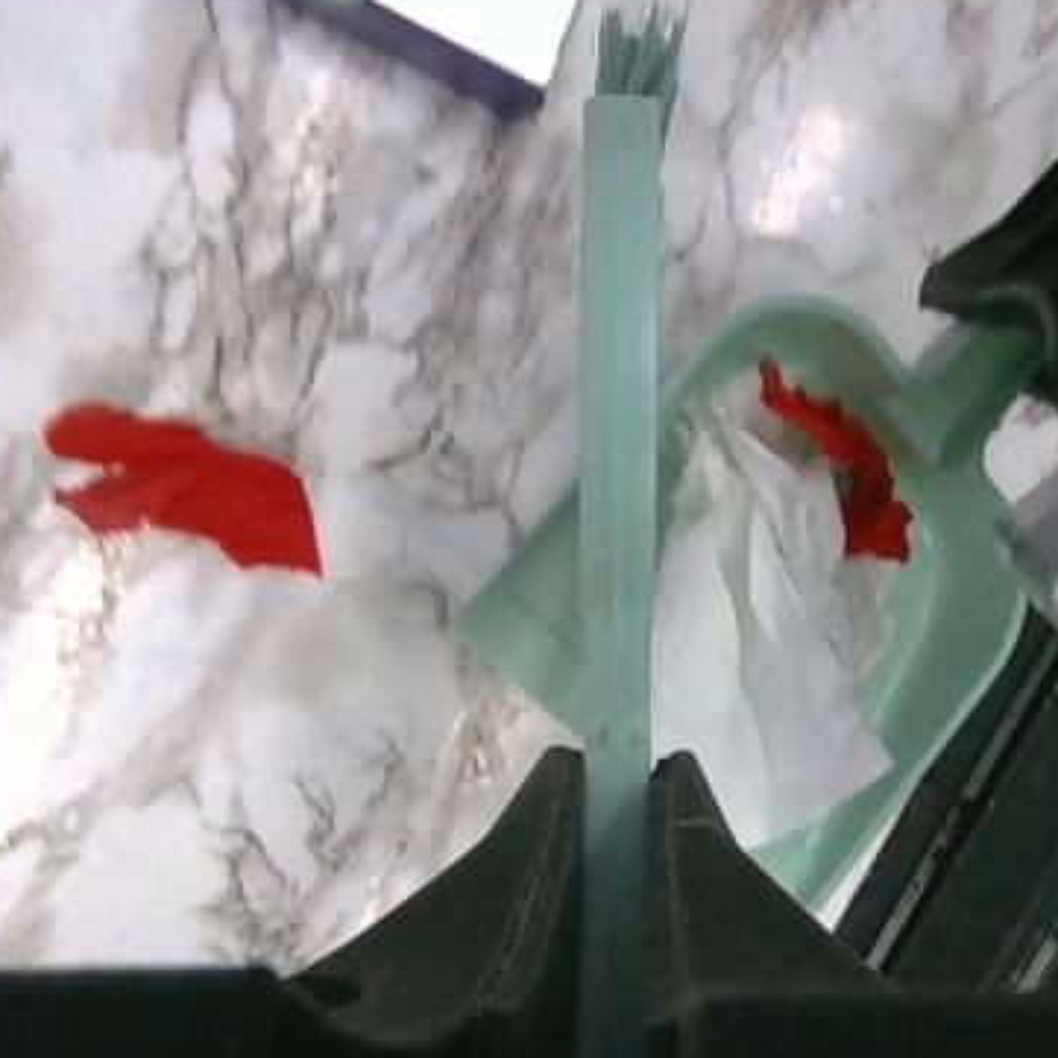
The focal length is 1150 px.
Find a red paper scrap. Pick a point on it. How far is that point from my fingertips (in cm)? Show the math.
Where the fingertips would meet: pixel (623, 777), depth ≈ 14.9 cm
Red paper scrap: pixel (174, 479), depth ≈ 35.1 cm
Forward = object depth - fingertip depth = 35.1 - 14.9 = 20.2 cm
Right of the fingertips ≈ -14.7 cm
Down from the fingertips ≈ -6.6 cm
Total distance = √(forward² + right² + down²) = √(20.2² + (-14.7)² + (-6.6)²) = 25.8 cm
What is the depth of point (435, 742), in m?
0.40
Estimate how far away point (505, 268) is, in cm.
37.5
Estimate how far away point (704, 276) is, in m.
0.40
